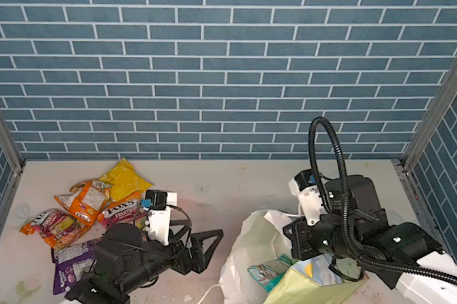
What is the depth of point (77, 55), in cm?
101.8
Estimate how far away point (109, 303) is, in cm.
61.0
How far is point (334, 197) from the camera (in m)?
0.604
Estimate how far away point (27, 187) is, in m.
1.202
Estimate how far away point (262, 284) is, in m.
0.910
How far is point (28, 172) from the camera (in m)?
1.230
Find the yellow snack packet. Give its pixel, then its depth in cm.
(125, 181), 115.7 cm
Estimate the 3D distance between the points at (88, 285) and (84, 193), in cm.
48.7
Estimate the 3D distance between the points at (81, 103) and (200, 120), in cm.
33.4
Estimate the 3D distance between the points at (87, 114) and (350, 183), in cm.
80.3
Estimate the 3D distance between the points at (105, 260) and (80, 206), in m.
0.495
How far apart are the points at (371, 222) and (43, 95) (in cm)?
89.9
